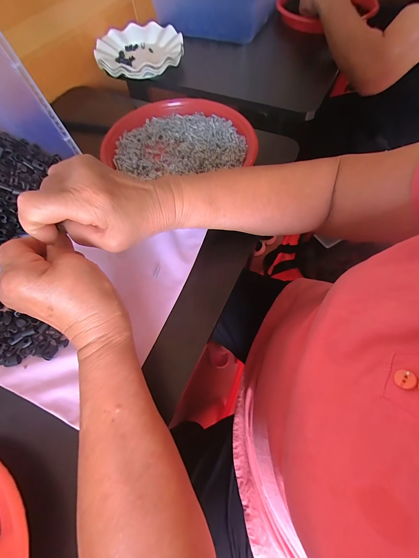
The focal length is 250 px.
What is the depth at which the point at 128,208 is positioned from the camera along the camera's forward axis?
0.21 meters

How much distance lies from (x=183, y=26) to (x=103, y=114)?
1.214 feet

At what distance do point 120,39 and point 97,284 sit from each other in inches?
25.21

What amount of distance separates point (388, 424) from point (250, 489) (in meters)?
0.27

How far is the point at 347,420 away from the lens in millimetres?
169

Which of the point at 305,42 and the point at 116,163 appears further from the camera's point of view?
the point at 305,42

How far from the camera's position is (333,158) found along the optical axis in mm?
296

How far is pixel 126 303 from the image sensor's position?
0.29 m

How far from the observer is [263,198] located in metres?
0.28

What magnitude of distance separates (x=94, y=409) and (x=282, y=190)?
276 mm

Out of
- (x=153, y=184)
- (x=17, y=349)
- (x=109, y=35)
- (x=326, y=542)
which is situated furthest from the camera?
(x=109, y=35)

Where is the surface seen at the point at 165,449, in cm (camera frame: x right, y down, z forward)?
(-3.4, 13.2, 18.9)

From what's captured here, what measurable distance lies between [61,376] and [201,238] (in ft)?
0.72

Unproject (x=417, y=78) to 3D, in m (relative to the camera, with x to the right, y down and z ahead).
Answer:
(0.406, -0.392, 0.479)

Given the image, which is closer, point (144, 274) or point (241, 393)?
point (144, 274)

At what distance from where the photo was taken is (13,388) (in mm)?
246

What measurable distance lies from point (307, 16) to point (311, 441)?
0.83 m

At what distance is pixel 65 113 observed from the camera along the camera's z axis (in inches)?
19.52

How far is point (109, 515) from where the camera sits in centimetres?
15.6

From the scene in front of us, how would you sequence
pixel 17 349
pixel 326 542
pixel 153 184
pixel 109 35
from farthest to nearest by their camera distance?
1. pixel 109 35
2. pixel 17 349
3. pixel 153 184
4. pixel 326 542

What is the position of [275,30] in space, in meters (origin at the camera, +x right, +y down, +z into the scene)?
(0.163, -0.617, 0.609)

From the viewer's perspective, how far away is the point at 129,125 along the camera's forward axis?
0.42 metres

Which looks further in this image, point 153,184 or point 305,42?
point 305,42
